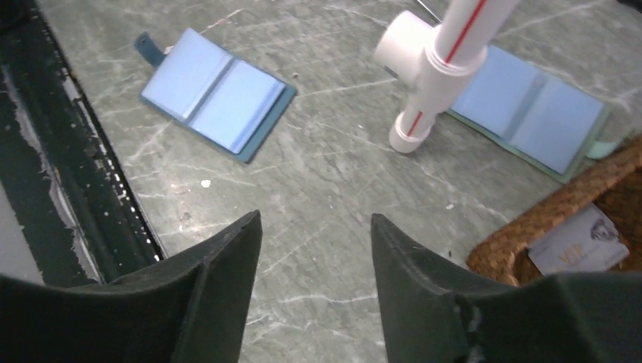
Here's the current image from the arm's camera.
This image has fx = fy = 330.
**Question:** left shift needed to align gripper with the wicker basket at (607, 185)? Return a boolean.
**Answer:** False

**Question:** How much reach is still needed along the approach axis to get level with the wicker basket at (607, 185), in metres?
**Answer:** 0.087 m

